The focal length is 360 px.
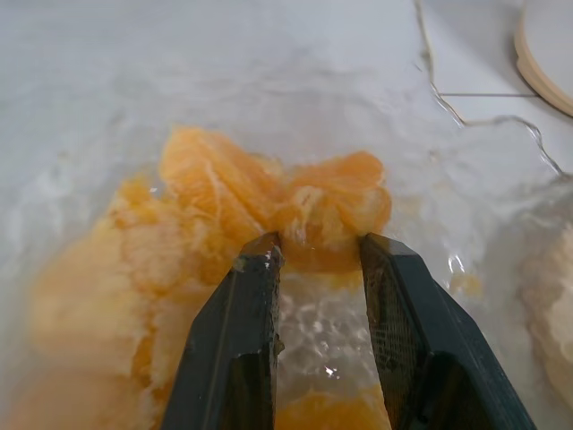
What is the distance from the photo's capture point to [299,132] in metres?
0.17

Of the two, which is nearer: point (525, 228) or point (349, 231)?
point (349, 231)

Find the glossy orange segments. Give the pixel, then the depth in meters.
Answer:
(269,202), 0.108 meters

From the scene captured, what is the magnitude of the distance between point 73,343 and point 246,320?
0.05 metres

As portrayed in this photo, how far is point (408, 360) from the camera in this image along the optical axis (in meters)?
0.06

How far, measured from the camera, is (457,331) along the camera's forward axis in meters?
0.06

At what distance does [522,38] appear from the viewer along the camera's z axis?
234 millimetres

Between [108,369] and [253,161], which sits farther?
[253,161]

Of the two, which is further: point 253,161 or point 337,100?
point 337,100

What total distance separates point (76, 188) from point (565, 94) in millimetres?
277

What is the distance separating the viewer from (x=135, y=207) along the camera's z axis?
11.0 centimetres

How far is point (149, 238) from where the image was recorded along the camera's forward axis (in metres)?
0.10

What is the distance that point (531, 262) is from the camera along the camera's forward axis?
0.461 ft

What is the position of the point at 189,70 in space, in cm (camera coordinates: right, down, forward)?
(-4.8, -7.2, 17.2)

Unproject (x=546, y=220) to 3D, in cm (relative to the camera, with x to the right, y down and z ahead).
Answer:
(11.8, 0.2, 15.8)

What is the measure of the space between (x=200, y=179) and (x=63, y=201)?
5.5 cm

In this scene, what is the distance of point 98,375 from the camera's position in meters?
0.09

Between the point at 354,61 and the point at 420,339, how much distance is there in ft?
0.62
